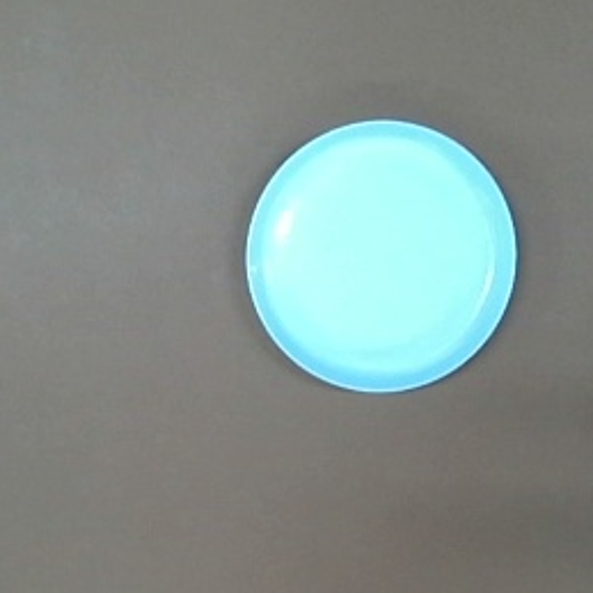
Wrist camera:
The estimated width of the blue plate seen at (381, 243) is 184 millimetres.
